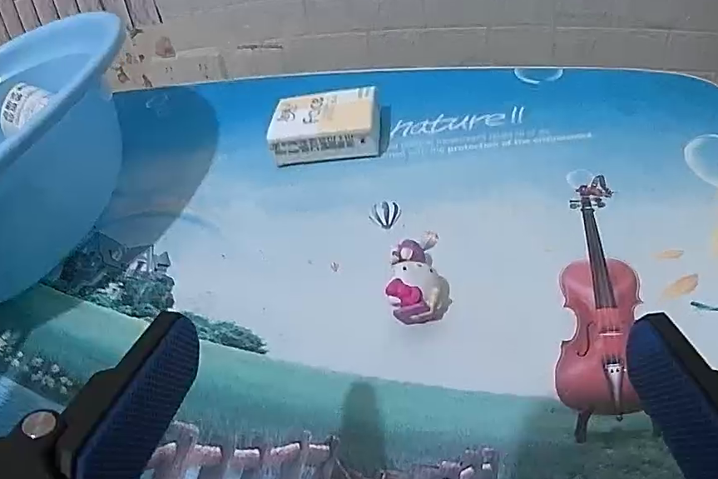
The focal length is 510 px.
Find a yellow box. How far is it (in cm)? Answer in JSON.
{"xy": [325, 125], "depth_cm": 28.5}
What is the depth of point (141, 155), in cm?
32.8
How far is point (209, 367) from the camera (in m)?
0.193
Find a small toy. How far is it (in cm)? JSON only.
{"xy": [417, 283], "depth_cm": 19.8}
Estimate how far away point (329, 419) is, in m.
0.173
